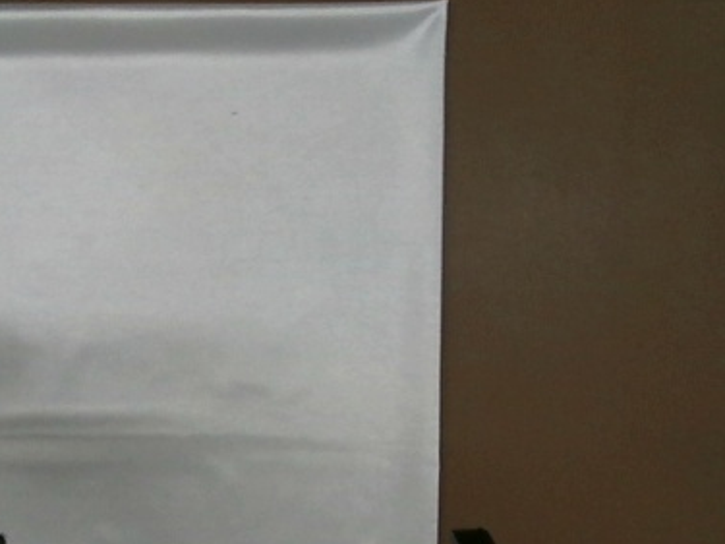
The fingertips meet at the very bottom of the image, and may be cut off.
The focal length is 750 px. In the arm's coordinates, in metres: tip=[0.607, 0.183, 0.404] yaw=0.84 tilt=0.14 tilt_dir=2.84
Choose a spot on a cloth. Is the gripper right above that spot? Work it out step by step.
Cloth: at (153, 223)
Where the gripper would land: (294, 356)
Error right in the image: about -0.106 m
Error up in the image: about 0.102 m
Image right, in the arm's axes = (cos(yaw), sin(yaw)) = (cos(0.84), sin(0.84)) = (0.667, 0.745)
Image up, in the arm's axes = (-sin(yaw), cos(yaw)) = (-0.745, 0.667)
Move = error right * image right + error up * image up = -0.106 * (0.667, 0.745) + 0.102 * (-0.745, 0.667) = (-0.147, -0.011) m
Target = tip + move = (0.607, 0.183) + (-0.147, -0.011) = (0.460, 0.172) m
Distance to move = sqrt((-0.147)^2 + (-0.011)^2) = 0.147 m
Lined up (within 0.02 m)? 0.147 >= 0.02, so no
